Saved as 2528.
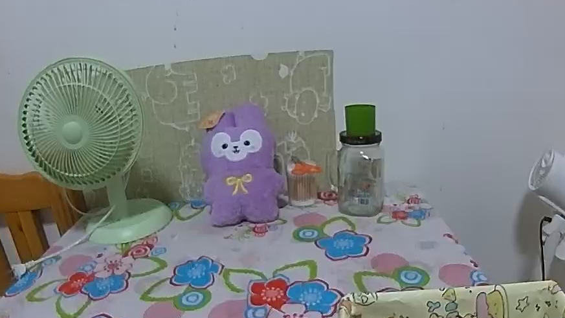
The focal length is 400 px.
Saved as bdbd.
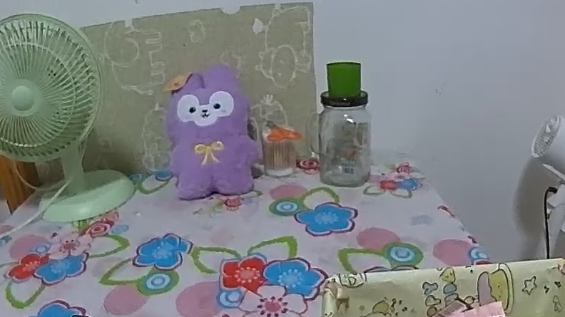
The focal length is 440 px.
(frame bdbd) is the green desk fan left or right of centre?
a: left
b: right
a
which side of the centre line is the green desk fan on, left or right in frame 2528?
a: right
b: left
b
